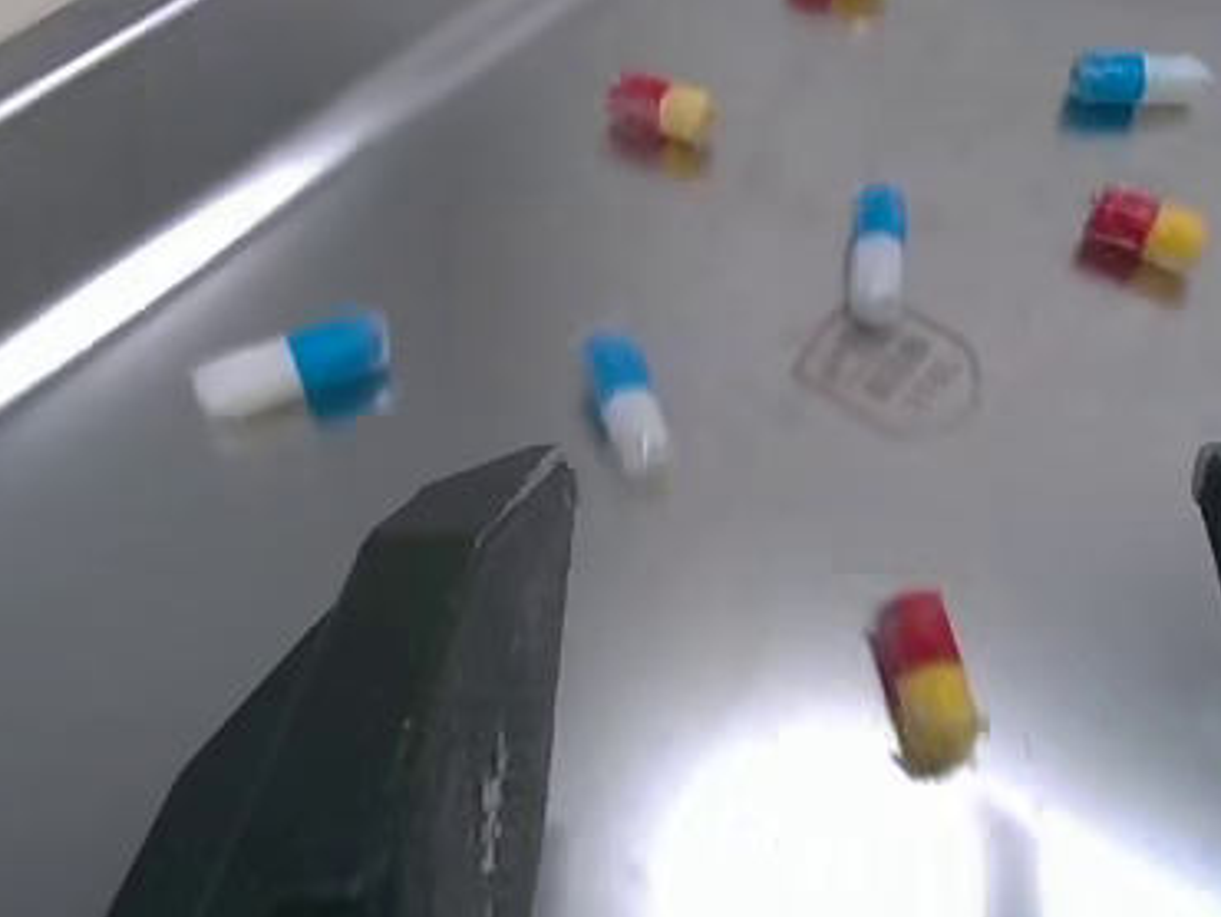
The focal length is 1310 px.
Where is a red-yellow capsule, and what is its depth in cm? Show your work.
Pixel: (935, 717)
Edge pixels: (896, 599), (951, 769)
Apparent span = √((951 - 896)² + (769 - 599)²) = 179 px
Real span ≈ 1.9 cm
Depth = focal length × real span / apparent span = 1310 × 1.9 / 179 = 13.9 cm
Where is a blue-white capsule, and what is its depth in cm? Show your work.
Pixel: (311, 364)
Edge pixels: (202, 403), (388, 346)
Apparent span = √((388 - 202)² + (403 - 346)²) = 195 px
Real span ≈ 2.3 cm
Depth = focal length × real span / apparent span = 1310 × 2.3 / 195 = 15.5 cm
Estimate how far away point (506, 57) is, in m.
0.21
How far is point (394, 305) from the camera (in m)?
0.17
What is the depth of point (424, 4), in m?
0.21
